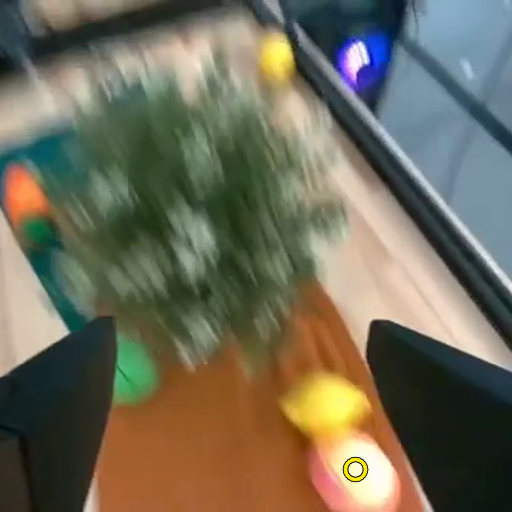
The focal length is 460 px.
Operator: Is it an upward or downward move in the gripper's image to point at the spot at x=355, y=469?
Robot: Go down.
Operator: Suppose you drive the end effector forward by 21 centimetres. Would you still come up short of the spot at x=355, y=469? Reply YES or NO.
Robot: NO.
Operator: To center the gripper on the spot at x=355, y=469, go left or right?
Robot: right
